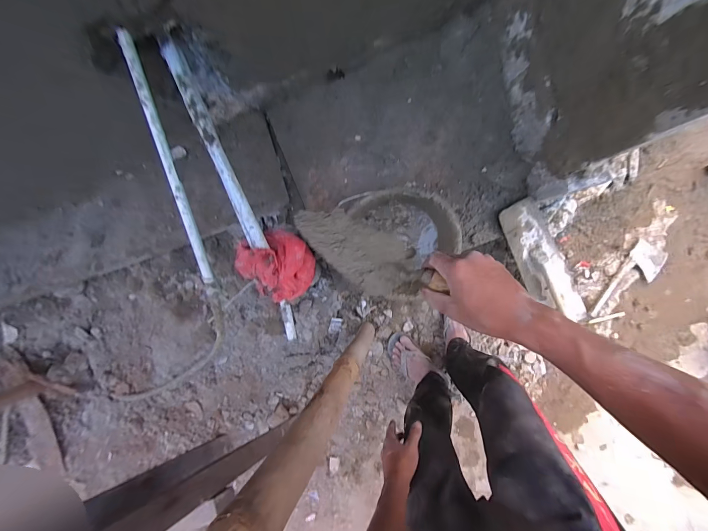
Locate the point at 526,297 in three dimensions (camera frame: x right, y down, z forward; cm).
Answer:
(18.8, 3.5, 34.9)

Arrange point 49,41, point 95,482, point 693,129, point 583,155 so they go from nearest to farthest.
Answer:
point 583,155 < point 49,41 < point 693,129 < point 95,482

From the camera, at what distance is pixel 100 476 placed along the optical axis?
4.328 ft

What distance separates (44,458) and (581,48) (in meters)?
2.306

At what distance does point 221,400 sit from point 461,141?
1.200 metres

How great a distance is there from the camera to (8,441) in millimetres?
1315

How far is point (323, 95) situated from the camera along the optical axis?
0.912 m

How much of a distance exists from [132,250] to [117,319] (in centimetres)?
36.5

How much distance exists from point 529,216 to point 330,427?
81.6 cm

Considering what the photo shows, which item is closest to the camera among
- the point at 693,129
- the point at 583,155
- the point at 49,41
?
the point at 583,155

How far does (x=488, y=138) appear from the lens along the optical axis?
92.5 centimetres

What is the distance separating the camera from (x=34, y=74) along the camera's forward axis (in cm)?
74.1

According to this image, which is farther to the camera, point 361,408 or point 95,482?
point 95,482

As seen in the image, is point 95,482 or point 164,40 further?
point 95,482

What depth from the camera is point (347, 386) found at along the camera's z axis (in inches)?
25.37

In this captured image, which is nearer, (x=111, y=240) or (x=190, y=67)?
(x=190, y=67)

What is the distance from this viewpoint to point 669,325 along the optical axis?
43.23 inches

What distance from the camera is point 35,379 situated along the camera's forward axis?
1205 millimetres

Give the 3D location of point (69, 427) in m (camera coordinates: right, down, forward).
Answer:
(-1.196, 0.682, 1.343)

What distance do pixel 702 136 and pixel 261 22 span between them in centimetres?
143.0

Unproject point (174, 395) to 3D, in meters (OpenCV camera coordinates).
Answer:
(-0.661, 0.481, 1.181)

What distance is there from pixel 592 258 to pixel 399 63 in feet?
3.061

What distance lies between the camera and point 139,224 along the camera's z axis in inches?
40.57
